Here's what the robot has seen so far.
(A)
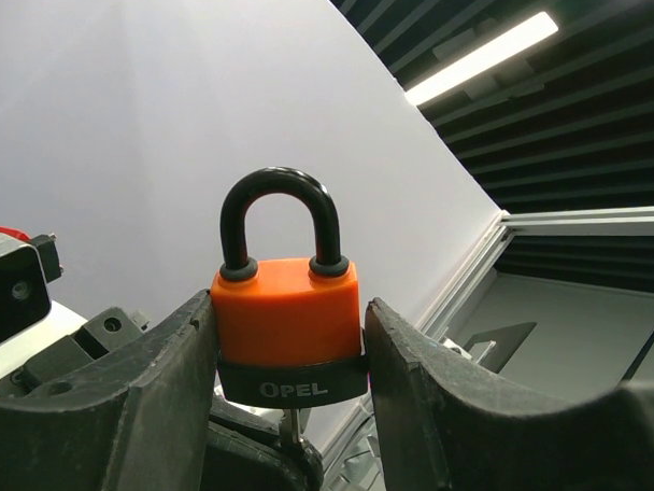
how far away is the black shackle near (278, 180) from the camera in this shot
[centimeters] 11.9
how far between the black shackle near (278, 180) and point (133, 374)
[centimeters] 6.0
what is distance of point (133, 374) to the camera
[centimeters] 8.0
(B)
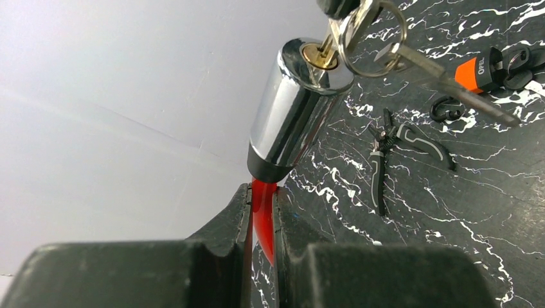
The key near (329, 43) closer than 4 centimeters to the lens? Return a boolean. False
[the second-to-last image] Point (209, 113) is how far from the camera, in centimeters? 75.8
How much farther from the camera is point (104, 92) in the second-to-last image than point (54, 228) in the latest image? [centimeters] 9.5
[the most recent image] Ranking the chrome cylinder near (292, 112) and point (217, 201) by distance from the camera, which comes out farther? point (217, 201)
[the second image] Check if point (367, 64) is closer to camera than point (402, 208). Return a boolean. False
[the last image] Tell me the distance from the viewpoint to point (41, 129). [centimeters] 56.3
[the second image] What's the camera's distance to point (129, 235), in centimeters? 65.7
